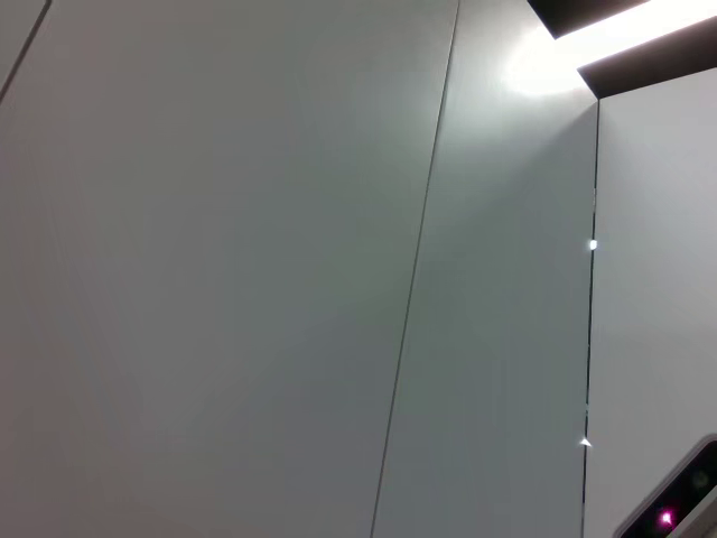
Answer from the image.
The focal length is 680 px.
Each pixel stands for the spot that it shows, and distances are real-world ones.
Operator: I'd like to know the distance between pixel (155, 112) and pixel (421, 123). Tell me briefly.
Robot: Pixel (155, 112) and pixel (421, 123) are 0.328 metres apart.
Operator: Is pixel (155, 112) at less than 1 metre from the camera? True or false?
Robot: true
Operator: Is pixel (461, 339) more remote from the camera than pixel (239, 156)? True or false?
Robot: true
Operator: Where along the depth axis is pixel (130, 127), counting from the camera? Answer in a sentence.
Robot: From the viewpoint of this photo, pixel (130, 127) is 0.489 metres away.
